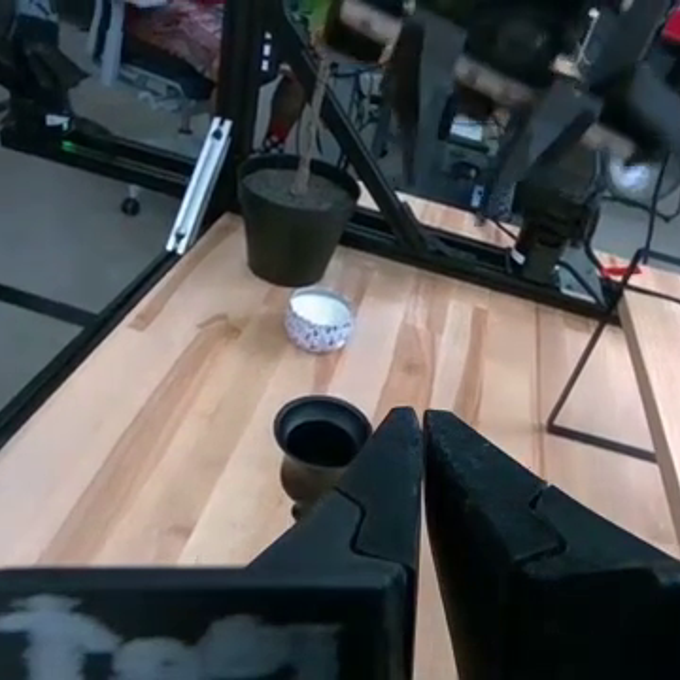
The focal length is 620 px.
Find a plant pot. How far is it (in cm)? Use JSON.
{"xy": [291, 223], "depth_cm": 56.5}
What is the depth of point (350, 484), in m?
0.08
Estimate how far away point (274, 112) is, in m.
0.65
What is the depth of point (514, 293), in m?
0.70
